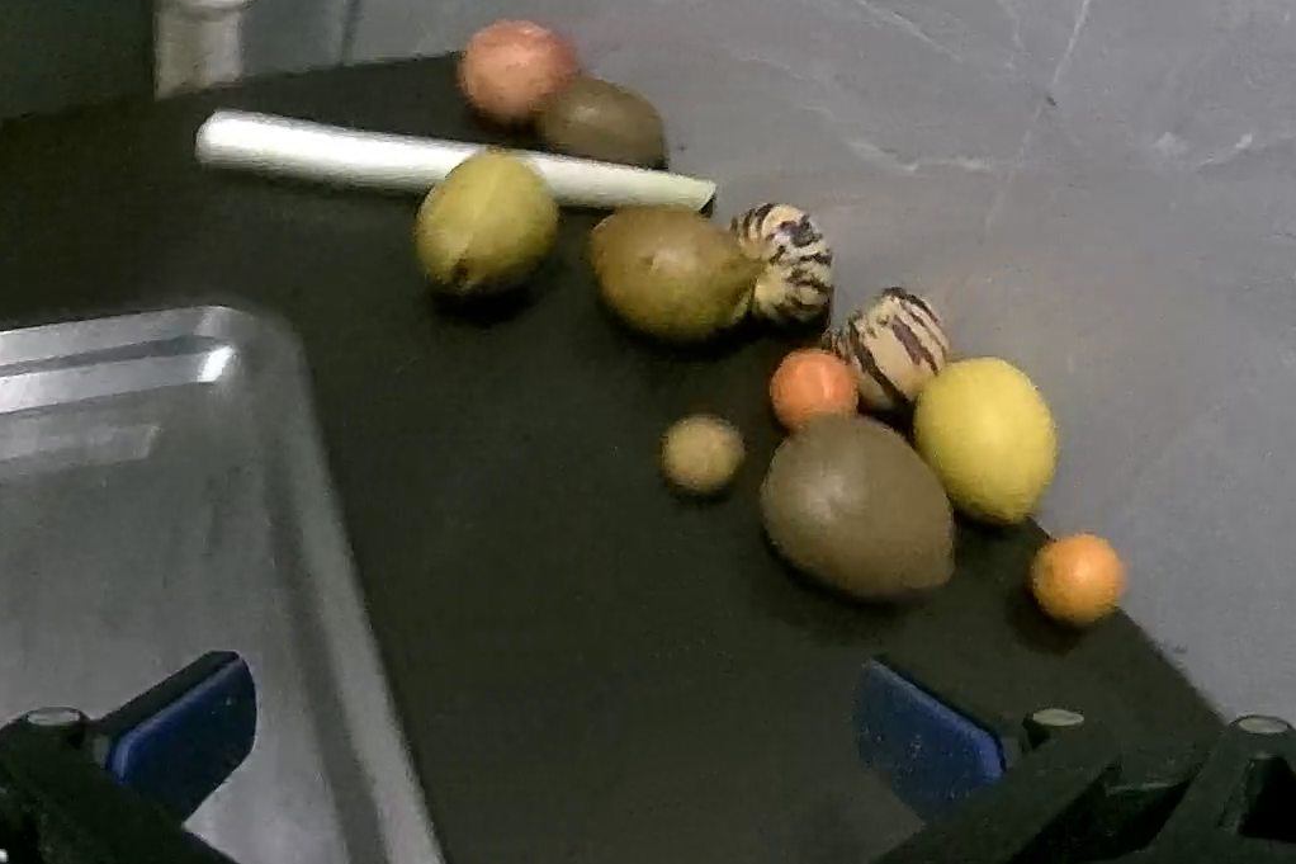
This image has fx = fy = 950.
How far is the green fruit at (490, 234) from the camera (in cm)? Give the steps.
Actual size: about 5.1 cm
Edges: (439, 183), (529, 273)
Apparent size = sqrt((529 - 439)^2 + (273 - 183)^2) = 127 px
Distance from the camera = focal length * actual size / apparent size = 950 * 5.1 / 127 = 38.1 cm
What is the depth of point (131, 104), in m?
0.47
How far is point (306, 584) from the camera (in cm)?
26.0
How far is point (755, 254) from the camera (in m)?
0.38
